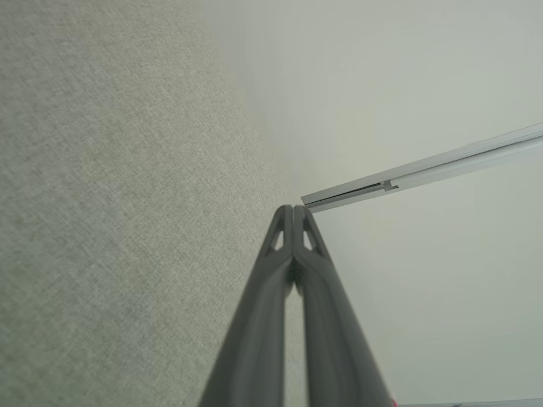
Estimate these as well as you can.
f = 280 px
Estimate the distance between the camera and pixel x=523, y=76.
Answer: It's about 48.0 cm away.
Is the distance from the camera to pixel x=71, y=302 smaller than the distance from the camera to pixel x=203, y=148? True or false?
Answer: true
Pixel x=192, y=143 is further than pixel x=4, y=265 by how much?
Answer: Roughly 11.3 cm.
Say the depth of pixel x=91, y=340.
Answer: The depth is 13.4 cm.
From where this photo was taken, how far away is pixel x=1, y=144?
Answer: The camera is 12.4 cm from pixel x=1, y=144.
